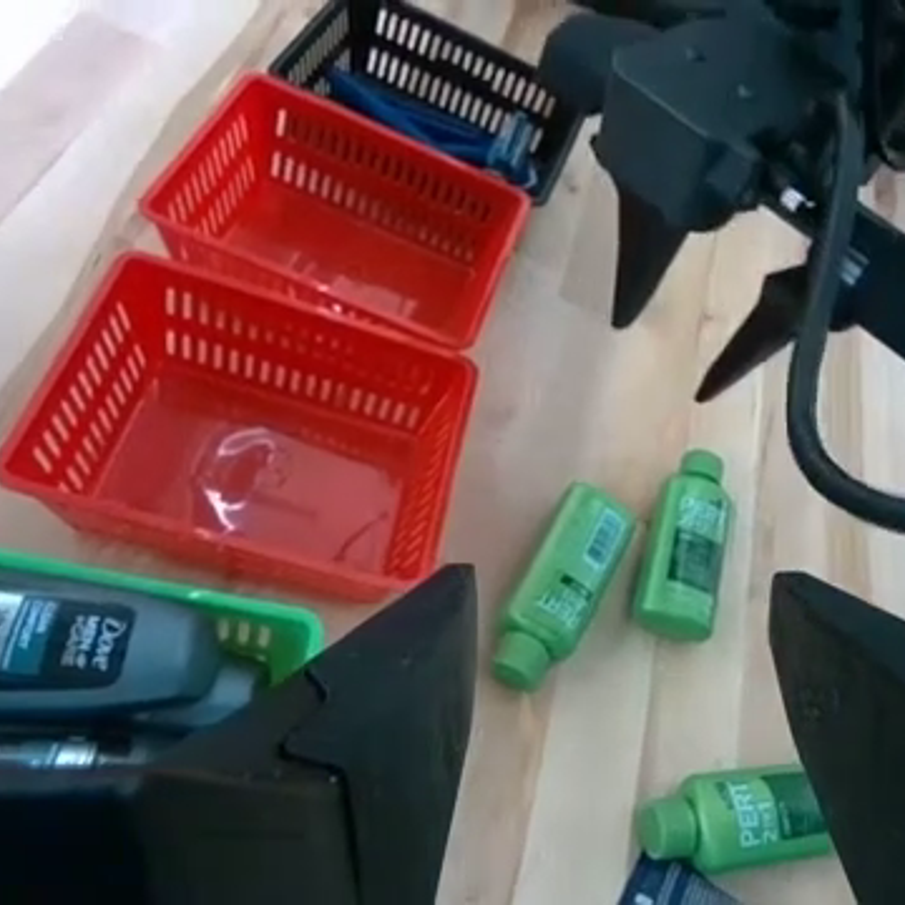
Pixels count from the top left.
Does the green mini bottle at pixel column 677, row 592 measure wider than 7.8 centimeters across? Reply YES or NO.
NO
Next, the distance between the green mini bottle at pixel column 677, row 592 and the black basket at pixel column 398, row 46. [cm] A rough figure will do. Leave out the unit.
36
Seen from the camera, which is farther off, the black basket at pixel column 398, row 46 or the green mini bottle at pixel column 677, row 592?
black basket
